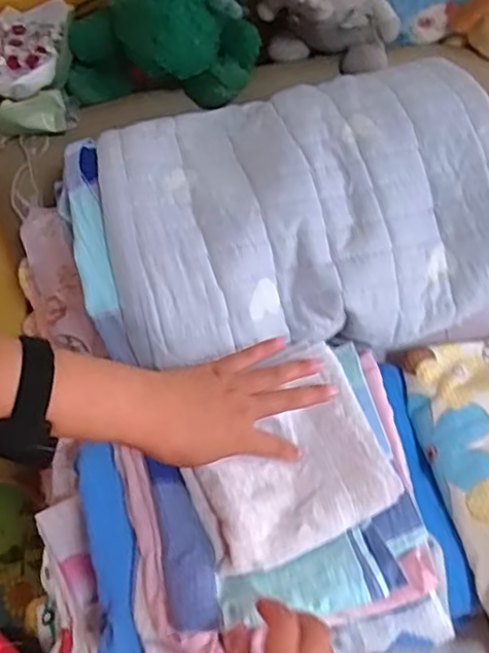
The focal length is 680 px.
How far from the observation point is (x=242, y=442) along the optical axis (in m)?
0.550

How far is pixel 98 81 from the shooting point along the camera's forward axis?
2.960ft

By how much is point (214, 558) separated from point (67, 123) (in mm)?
622

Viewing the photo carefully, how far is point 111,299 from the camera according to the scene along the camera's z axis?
2.088ft

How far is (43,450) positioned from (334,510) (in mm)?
244

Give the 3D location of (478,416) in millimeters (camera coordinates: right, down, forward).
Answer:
(230, 88, 671)

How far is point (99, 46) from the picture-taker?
0.862m

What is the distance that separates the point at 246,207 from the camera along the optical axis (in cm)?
65.7

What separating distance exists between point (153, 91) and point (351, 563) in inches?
25.69

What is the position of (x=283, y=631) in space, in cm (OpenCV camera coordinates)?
(2.6, 19.6, 45.3)

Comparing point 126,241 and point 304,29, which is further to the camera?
point 304,29

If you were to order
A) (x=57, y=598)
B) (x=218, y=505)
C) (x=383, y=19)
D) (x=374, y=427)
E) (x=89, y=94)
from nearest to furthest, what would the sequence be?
(x=218, y=505) < (x=374, y=427) < (x=57, y=598) < (x=383, y=19) < (x=89, y=94)

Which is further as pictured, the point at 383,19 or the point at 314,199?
the point at 383,19

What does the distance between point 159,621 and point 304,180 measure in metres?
0.412

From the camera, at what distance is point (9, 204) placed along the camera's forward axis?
0.938 metres

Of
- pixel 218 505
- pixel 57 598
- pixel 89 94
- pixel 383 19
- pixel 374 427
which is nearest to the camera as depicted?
pixel 218 505

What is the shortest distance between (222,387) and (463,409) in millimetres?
271

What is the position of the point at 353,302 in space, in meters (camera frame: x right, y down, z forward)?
(0.106, -0.024, 0.661)

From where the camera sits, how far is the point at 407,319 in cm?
68.7

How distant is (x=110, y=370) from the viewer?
1.595ft

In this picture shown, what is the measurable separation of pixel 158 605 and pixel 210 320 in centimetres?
24.1

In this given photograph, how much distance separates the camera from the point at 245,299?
0.646 metres

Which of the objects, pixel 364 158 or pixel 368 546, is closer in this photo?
pixel 368 546
